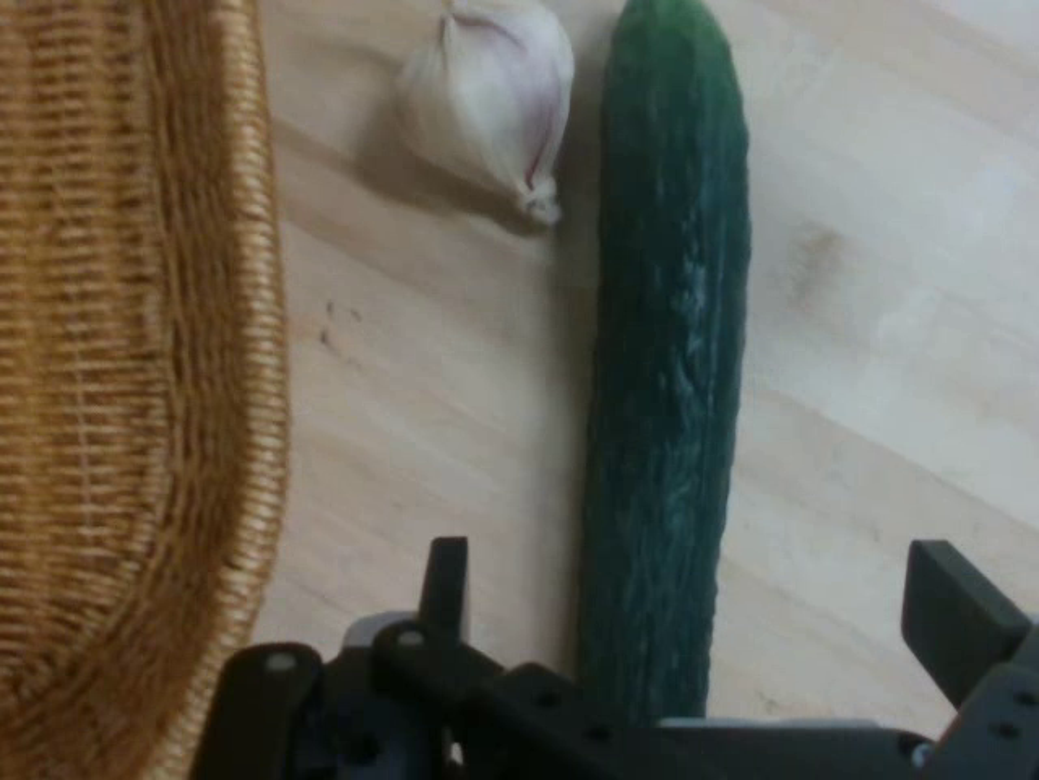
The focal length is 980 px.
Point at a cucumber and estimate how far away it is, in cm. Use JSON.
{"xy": [672, 212], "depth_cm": 24.2}
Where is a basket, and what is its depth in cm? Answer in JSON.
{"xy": [142, 329], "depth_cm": 26.8}
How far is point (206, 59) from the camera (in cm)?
20.7
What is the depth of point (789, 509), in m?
0.272
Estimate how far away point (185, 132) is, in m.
0.265
